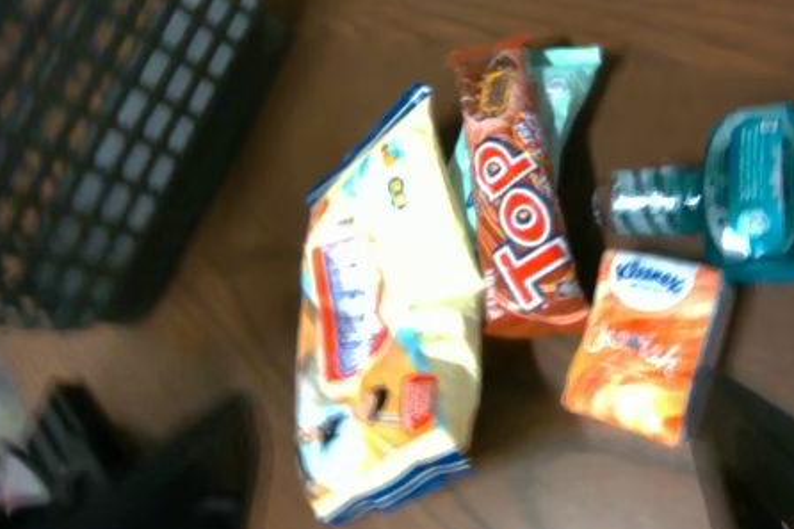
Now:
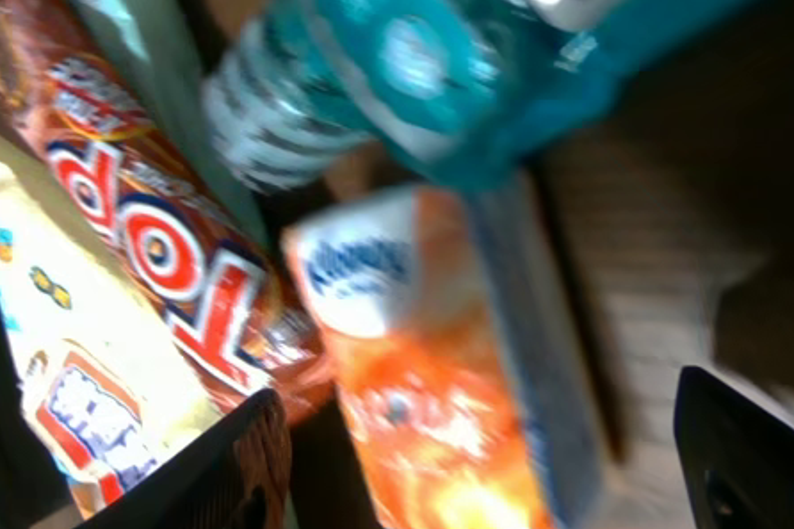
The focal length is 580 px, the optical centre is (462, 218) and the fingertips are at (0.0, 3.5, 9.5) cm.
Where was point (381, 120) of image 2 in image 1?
[715, 235]
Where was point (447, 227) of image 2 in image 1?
[711, 284]
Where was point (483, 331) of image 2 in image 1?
[701, 329]
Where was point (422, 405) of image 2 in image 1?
[649, 344]
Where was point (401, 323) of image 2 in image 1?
[660, 308]
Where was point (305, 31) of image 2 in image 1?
[702, 186]
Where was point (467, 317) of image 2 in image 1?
[699, 320]
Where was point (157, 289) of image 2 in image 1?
[507, 232]
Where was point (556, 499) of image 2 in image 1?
[688, 415]
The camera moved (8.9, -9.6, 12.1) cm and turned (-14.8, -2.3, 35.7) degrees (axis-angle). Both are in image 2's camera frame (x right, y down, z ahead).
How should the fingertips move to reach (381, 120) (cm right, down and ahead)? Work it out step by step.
Match in image 1: (715, 235)
Lens distortion: small
Corrected for the turn = (715, 235) rotated by (14.8, 2.3, -35.7) degrees = (670, -82)
Parallax in x = 670 - 381 = 289 px
Pixels from centre = 670 - 462 = 208 px
Depth = (focal length · move right - pixels from centre · move ahead) / parallax = (580 · 8.9 - 208 · 12.1) / 289 = (5162 - 2516.8) / 289 = 2645.2 / 289 = 9.2 cm
Right of the camera = (x - centre x) · depth / focal length = (381 - 462) · 9.2 / 580 = -1.3 cm
Down from the camera = (y - centre y) · depth / focal length = (120 - 218) · 9.2 / 580 = -1.6 cm
Offset = (right, down, depth) - fingertips = (-1.3, -1.6, 9.2) - (0.0, 3.5, 9.5) = (-1.3, -5.1, -0.3) cm
Would the fingertips close on that exact spot? no
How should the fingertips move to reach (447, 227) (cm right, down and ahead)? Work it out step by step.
Match in image 1: (711, 284)
Lens distortion: small
Corrected for the turn = (711, 284) rotated by (14.8, 2.3, -35.7) degrees = (692, -33)
Parallax in y = -33 - 227 = -260 px
Pixels from centre = -33 - 218 = -251 px
Depth = (focal length · move down - pixels from centre · move ahead) / parallax = (580 · (-9.6) - (-251) · 12.1) / (-260) = (-5568 - (-3037.1)) / (-260) = -2530.9 / (-260) = 9.7 cm
Right of the camera = (x - centre x) · depth / focal length = (447 - 462) · 9.7 / 580 = -0.3 cm
Down from the camera = (y - centre y) · depth / focal length = (227 - 218) · 9.7 / 580 = 0.2 cm
Offset = (right, down, depth) - fingertips = (-0.3, 0.2, 9.7) - (0.0, 3.5, 9.5) = (-0.3, -3.3, 0.2) cm
Would the fingertips close on that exact spot? no
